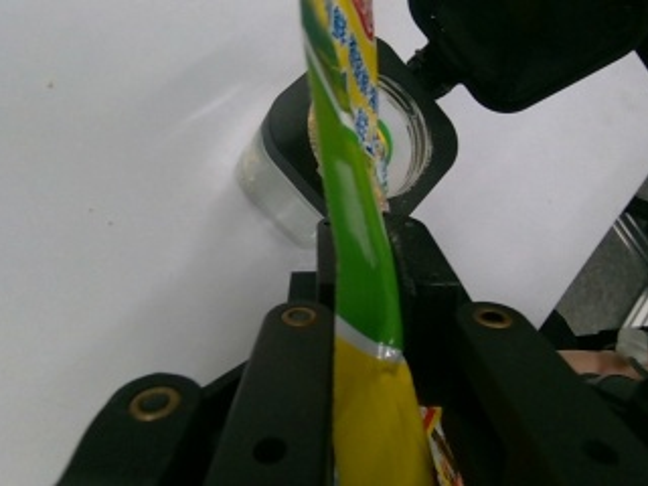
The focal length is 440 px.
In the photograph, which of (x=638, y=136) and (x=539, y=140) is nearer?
(x=539, y=140)

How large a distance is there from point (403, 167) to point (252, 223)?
0.311 feet

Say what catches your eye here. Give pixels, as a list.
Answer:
- jar [282,187]
- bag [361,152]

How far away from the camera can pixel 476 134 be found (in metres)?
0.31

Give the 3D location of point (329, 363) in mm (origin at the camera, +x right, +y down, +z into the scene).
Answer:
(1, 18, 66)

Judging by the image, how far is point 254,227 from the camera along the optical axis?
0.25 meters

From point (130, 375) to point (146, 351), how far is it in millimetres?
14

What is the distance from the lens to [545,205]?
324 millimetres

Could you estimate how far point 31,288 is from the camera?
8.22 inches

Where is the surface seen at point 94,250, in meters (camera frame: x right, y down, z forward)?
(-0.115, 0.004, 0.220)

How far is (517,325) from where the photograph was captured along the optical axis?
73mm

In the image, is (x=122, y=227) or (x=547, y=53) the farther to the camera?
(x=122, y=227)

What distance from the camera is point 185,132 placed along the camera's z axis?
0.788ft

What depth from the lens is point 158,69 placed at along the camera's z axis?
0.781 feet

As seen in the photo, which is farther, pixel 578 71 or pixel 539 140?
pixel 539 140

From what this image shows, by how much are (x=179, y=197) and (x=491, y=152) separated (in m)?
0.21

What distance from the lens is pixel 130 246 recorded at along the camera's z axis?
0.741ft

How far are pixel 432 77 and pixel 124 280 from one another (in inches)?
7.07
